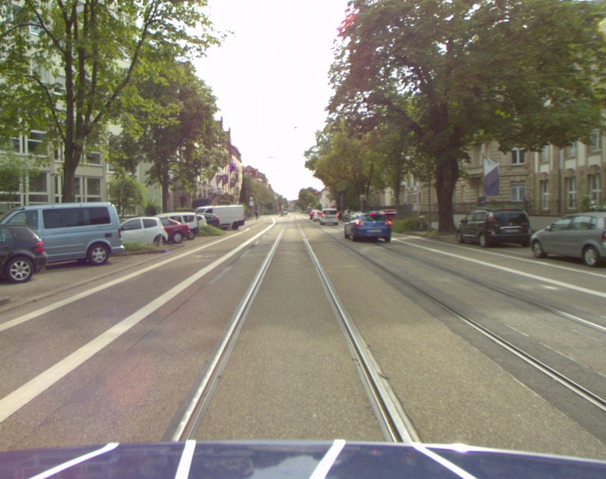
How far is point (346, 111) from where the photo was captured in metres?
29.3

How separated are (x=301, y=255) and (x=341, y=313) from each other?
358 inches

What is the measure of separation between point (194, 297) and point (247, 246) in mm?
12233

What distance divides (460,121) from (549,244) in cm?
1062

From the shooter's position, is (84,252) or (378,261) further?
(378,261)

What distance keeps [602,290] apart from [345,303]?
5.71 metres

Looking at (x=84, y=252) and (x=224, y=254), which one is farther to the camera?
(x=224, y=254)

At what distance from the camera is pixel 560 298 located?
31.0 ft

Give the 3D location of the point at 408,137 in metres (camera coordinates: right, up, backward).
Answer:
(6.19, 6.52, -30.37)

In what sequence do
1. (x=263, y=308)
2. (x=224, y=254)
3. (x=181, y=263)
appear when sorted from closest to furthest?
(x=263, y=308), (x=181, y=263), (x=224, y=254)

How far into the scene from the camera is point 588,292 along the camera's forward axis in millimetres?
10362

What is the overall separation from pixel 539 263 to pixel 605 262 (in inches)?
100

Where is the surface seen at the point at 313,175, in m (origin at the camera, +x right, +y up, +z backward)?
(0.88, 10.94, -77.89)

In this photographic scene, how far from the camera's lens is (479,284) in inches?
427

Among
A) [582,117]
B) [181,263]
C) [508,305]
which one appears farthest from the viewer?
[582,117]

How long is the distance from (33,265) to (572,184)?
120ft

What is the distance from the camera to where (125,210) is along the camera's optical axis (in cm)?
3290

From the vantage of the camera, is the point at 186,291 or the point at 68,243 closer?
the point at 186,291

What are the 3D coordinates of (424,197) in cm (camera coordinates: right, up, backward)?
(1638, 626, -7071)

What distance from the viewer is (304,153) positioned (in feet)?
243

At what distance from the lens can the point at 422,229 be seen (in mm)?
33887

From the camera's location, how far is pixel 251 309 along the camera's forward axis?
763 cm

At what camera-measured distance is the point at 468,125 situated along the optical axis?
2362 centimetres
